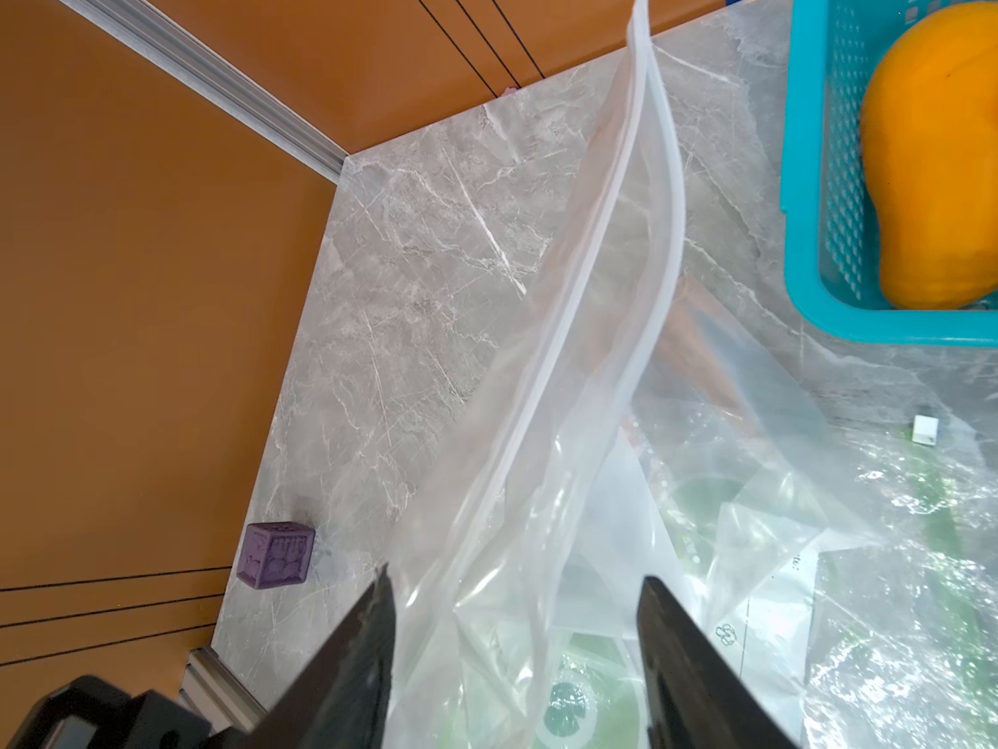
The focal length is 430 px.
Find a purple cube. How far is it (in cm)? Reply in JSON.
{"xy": [277, 554], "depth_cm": 48.3}
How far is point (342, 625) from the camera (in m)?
0.08
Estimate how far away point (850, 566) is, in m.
0.24
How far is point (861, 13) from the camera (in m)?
0.28
